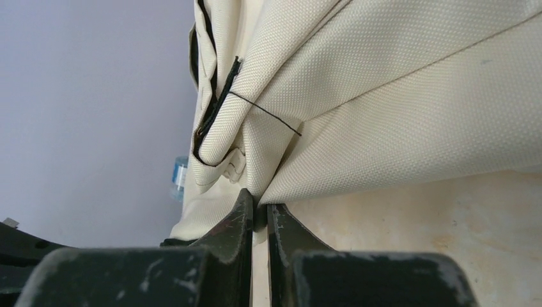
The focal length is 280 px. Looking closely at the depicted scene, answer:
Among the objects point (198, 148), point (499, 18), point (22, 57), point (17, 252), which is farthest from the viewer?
point (22, 57)

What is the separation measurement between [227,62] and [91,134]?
23.18 inches

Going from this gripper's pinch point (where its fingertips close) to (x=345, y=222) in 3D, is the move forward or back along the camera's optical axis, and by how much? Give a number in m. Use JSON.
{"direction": "forward", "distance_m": 0.078}

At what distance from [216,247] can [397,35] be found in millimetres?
94

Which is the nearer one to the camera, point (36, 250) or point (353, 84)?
point (353, 84)

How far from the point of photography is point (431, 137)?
0.10m

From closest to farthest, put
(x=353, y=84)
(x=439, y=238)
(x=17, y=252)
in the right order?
(x=353, y=84) < (x=439, y=238) < (x=17, y=252)

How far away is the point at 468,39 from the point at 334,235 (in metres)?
0.18

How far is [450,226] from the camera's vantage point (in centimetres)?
15.9

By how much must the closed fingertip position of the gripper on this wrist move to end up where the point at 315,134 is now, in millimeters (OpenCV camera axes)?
(25, -30, -19)

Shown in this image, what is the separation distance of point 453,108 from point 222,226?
0.09 m

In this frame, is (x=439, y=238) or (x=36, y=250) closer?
(x=439, y=238)

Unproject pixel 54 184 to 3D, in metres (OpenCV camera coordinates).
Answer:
(-0.463, 0.062, 0.582)

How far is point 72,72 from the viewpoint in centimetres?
57.6

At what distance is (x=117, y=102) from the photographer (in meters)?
0.62

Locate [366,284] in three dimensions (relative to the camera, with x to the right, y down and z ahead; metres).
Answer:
(0.011, 0.015, 0.031)

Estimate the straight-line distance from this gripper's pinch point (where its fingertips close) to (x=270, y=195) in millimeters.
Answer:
25

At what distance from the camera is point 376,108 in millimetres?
116

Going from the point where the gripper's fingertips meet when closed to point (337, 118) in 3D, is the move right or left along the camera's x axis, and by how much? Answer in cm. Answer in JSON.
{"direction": "right", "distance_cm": 3.4}

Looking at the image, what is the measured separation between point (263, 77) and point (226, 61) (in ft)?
0.15

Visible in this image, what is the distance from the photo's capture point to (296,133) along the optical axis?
5.31 inches

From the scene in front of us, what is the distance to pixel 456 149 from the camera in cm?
9.2

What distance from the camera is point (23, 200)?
1.838 feet

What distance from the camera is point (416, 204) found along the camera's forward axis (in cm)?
17.7

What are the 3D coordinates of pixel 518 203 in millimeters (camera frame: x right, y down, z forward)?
(121, 23, 134)

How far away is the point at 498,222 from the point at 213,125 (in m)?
0.15

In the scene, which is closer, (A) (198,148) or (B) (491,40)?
(B) (491,40)
